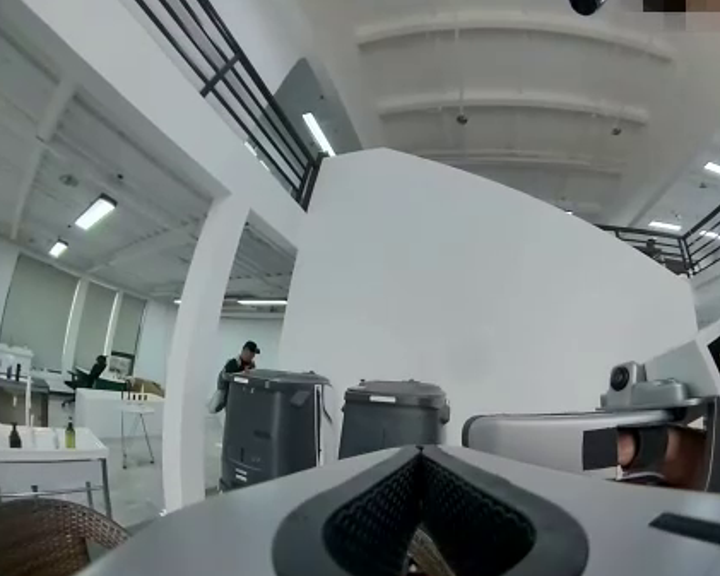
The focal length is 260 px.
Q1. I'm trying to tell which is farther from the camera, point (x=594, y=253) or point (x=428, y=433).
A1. Point (x=594, y=253)

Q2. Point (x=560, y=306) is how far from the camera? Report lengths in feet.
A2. 5.9 feet

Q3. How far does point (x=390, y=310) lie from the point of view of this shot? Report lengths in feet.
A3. 7.5 feet

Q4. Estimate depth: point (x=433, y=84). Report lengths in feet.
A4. 14.8 feet

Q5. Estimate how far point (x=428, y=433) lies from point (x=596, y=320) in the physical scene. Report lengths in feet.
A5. 5.9 feet

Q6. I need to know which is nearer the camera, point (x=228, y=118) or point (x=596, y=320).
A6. Point (x=596, y=320)

